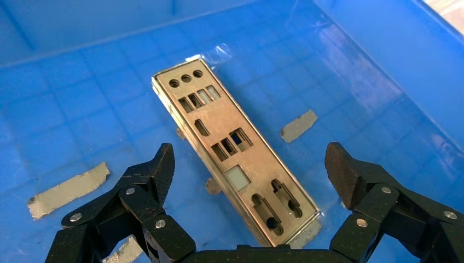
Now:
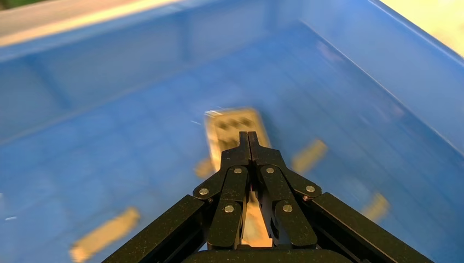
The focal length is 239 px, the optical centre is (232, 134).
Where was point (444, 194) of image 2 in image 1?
[430, 174]
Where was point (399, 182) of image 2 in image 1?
[388, 159]
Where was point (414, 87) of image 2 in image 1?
[411, 66]
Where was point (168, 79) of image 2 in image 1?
[154, 33]
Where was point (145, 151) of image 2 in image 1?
[122, 105]
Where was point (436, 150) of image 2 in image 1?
[426, 132]
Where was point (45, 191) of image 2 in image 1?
[1, 139]
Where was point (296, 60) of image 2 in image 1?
[293, 29]
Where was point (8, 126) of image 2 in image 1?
out of view
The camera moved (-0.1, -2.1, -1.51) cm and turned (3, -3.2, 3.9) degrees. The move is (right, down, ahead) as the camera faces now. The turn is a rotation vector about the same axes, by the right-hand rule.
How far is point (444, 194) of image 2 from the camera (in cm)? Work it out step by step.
Same point in image 1: (430, 174)
Lens distortion: small
Without the rotation = (430, 174) rotated by (-3, 3.2, -3.9) degrees = (458, 174)
Shift in y = 174 - 194 = -20 px
Pixels from centre = 174 - 134 = 40 px
Depth = (focal length · move down - pixels from centre · move ahead) / shift = (239 · (-2.1) - 40 · (-1.51)) / (-20) = (-501.9 - (-60.4)) / (-20) = -441.5 / (-20) = 22.1 cm
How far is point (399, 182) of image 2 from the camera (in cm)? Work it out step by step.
Same point in image 1: (388, 159)
Lens distortion: small
Without the rotation = (388, 159) rotated by (-3, 3.2, -3.9) degrees = (411, 161)
Shift in y = 161 - 182 = -21 px
Pixels from centre = 161 - 134 = 27 px
Depth = (focal length · move down - pixels from centre · move ahead) / shift = (239 · (-2.1) - 27 · (-1.51)) / (-21) = (-501.9 - (-40.77)) / (-21) = -461.13 / (-21) = 22.0 cm
